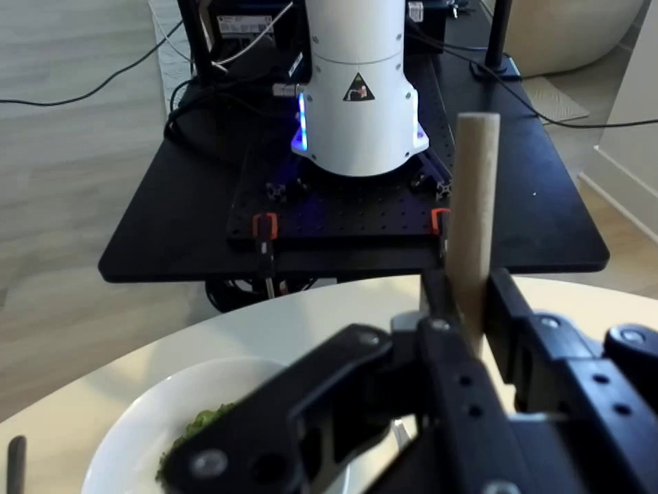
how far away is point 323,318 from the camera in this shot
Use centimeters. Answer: About 51.0 cm
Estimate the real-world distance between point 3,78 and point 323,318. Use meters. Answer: About 3.096 m
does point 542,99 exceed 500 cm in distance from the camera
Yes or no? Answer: No
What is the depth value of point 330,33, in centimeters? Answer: About 55.6 cm
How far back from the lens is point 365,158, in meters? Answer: About 0.637 m
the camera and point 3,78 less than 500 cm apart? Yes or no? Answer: Yes
